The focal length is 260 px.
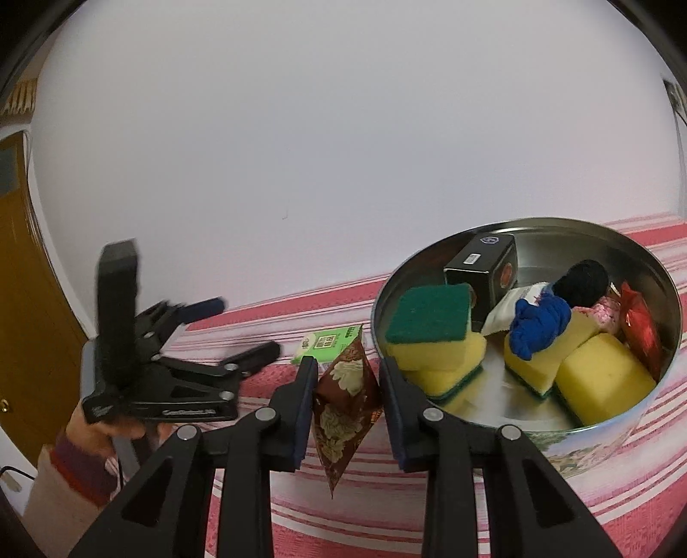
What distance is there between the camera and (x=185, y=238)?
506 millimetres

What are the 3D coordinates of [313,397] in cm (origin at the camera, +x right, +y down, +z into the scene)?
(-1.3, 4.1, 10.2)

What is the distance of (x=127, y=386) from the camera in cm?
11.6

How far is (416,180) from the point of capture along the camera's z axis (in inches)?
13.84

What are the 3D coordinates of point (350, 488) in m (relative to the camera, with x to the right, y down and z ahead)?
(0.004, 0.133, 0.148)

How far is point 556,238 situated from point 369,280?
0.993ft

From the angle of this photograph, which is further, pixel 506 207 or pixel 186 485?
pixel 506 207

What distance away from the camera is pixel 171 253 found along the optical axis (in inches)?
21.25

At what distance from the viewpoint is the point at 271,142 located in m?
0.358

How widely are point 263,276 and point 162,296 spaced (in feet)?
1.233

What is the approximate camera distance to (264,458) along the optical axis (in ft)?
0.209

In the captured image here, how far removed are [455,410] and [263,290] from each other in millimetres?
450

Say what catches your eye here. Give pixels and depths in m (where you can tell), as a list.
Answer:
- black box (480, 261): 0.226 m
- brown door (26, 301)
- blue cloth (536, 326): 0.147 m
- round tin (587, 446)
- red packet (642, 330)
- dark red patterned sachet (343, 386): 0.105 m

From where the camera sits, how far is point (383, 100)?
29.1cm

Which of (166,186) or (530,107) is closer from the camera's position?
(530,107)

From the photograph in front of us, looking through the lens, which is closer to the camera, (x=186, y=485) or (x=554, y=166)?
(x=186, y=485)

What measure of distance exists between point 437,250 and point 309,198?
221mm

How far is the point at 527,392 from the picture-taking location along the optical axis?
15.5 cm
